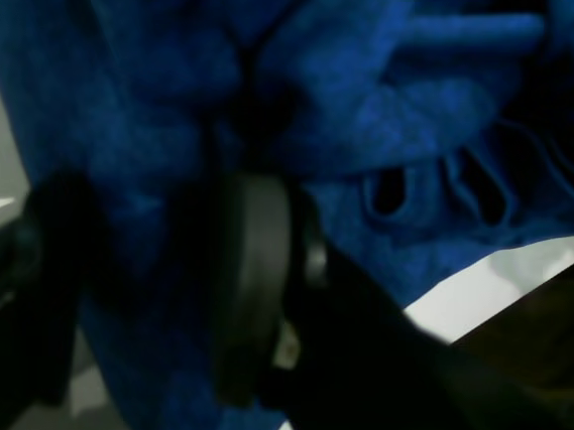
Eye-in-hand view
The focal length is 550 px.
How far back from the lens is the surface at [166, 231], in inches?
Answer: Approx. 3.9 inches.
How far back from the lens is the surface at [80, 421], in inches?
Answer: Approx. 5.2 inches.
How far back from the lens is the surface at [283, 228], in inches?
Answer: Approx. 3.4 inches.
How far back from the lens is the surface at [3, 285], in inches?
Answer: Approx. 3.1 inches.
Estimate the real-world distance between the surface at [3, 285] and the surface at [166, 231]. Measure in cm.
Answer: Approx. 3.2 centimeters.
